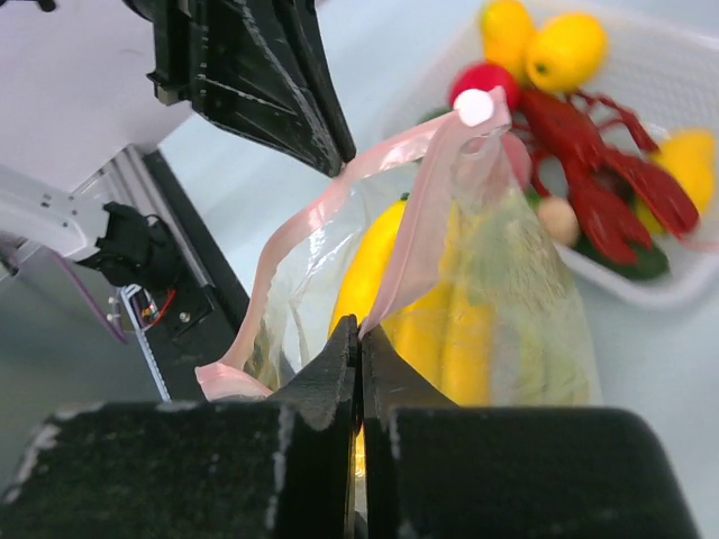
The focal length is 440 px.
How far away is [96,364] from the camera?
0.645 metres

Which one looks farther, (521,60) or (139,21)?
(139,21)

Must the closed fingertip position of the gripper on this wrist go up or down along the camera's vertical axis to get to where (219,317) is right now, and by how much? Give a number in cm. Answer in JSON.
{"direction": "down", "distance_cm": 4.3}

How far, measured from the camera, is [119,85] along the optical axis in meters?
0.730

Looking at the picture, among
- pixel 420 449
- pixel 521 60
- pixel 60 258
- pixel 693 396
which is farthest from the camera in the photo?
pixel 60 258

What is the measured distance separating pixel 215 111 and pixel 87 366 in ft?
1.897

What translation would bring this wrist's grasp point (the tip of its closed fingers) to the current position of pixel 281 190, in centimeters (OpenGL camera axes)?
(-12.1, 13.9, -49.9)

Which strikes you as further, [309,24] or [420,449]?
[309,24]

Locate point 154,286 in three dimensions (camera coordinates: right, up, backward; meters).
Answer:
(-0.297, -0.019, -0.617)

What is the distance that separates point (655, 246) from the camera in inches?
15.18

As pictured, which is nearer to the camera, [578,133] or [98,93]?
[578,133]

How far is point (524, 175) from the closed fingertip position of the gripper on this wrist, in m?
0.323

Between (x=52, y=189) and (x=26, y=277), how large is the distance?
16.04 inches

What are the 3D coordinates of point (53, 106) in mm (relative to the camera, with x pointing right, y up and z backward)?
(-499, 268, -696)

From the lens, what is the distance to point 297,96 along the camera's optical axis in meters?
0.216

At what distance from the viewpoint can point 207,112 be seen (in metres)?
0.235

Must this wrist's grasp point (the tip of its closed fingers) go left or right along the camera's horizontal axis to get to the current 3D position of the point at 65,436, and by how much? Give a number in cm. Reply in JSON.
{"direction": "left", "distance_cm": 2.1}

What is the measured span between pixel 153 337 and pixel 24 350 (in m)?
0.271

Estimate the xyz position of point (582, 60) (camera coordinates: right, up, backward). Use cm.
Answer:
(22.4, 22.0, -44.7)

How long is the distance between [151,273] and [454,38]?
487 mm

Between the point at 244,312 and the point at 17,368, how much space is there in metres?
0.423

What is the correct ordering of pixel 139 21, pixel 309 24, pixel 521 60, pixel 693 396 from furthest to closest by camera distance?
pixel 139 21 > pixel 521 60 > pixel 693 396 > pixel 309 24

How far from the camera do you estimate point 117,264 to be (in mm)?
540

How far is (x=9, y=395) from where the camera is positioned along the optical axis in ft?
2.248

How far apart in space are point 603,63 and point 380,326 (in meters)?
0.487

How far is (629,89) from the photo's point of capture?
0.486 meters

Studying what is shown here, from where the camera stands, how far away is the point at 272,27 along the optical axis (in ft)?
0.678
